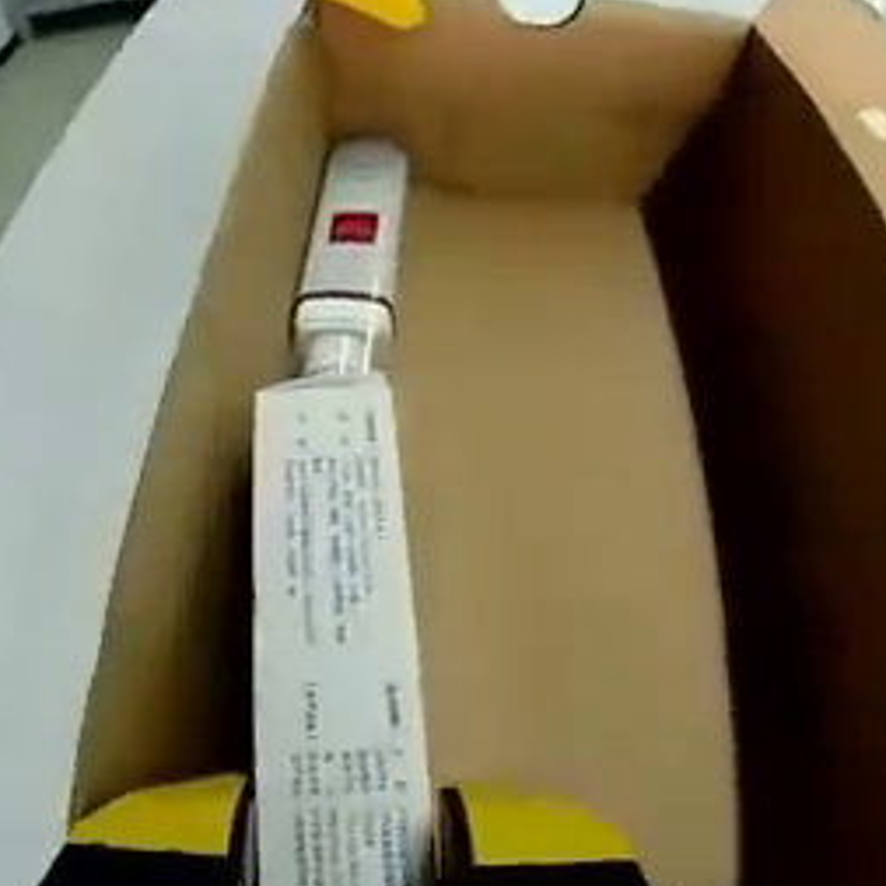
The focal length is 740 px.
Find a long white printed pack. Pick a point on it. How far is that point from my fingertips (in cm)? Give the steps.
Where the fingertips would meet: at (413, 737), depth ~ 12.8 cm
Long white printed pack: at (341, 779), depth ~ 10.3 cm
Ahead = object depth - fingertip depth = 10.3 - 12.8 = -2.5 cm
Right of the fingertips ~ -1.3 cm
Down from the fingertips ~ -0.4 cm
Straight-line distance = sqrt(ahead**2 + right**2 + down**2) = sqrt((-2.5)**2 + (-1.3)**2 + (-0.4)**2) = 2.8 cm
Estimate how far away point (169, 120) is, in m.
0.322
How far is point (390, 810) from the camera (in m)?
0.100
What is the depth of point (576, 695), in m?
0.169
